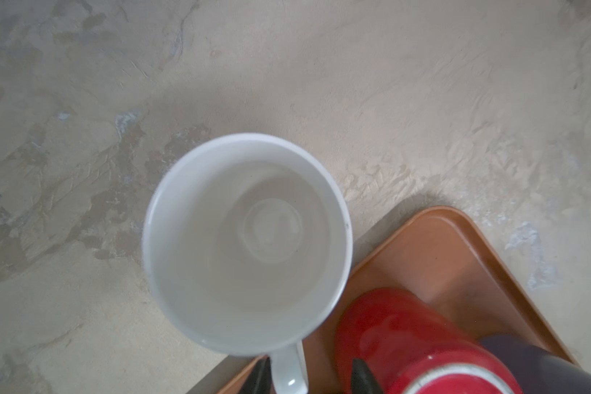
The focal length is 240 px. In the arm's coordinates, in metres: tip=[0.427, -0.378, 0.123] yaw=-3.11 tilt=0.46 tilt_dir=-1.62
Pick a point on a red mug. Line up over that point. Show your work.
Red mug: pixel (452, 391)
Spot straight below the gripper: (303, 276)
Gap right in the image ≈ 0.068 m
Gap up in the image ≈ -0.029 m
Image right, in the arm's axes = (cos(yaw), sin(yaw)) = (cos(-3.11), sin(-3.11)) = (-1.000, -0.032)
Image up, in the arm's axes = (-sin(yaw), cos(yaw)) = (0.032, -1.000)
Move = gap right · image right + gap up · image up = 0.068 · (-1.000, -0.032) + (-0.029) · (0.032, -1.000) = (-0.069, 0.027) m
Goal = tip + move = (0.427, -0.378) + (-0.069, 0.027) = (0.358, -0.351) m
Length of the move = √((-0.069)² + 0.027²) = 0.074 m
Lined up already (within 0.02 m)? 0.074 ≥ 0.02, so no
